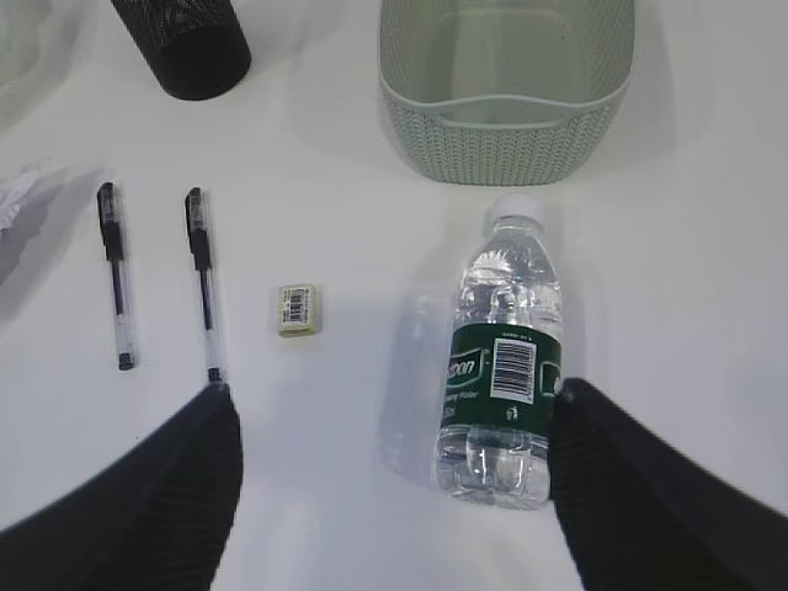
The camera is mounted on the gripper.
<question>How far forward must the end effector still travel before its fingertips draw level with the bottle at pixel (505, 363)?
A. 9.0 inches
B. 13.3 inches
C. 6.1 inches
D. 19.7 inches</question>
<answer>C</answer>
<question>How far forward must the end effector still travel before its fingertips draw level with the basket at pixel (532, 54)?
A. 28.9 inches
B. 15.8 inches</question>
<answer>B</answer>
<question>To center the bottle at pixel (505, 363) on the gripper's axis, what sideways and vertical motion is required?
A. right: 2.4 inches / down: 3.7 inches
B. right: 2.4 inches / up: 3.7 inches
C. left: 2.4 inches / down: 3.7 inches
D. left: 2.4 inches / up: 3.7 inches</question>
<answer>A</answer>
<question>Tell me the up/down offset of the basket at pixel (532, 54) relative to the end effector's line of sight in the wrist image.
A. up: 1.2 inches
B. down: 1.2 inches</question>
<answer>A</answer>
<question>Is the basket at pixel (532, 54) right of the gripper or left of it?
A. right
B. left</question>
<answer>A</answer>
